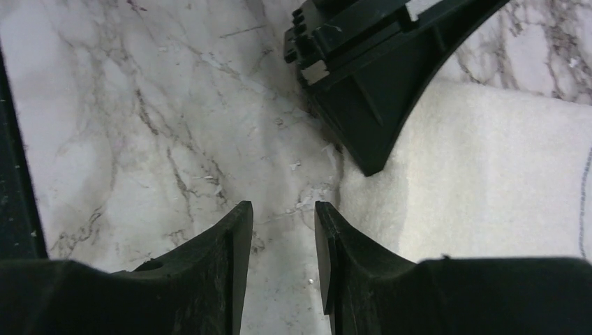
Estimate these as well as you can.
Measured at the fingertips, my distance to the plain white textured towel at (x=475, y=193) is 0.14 meters.
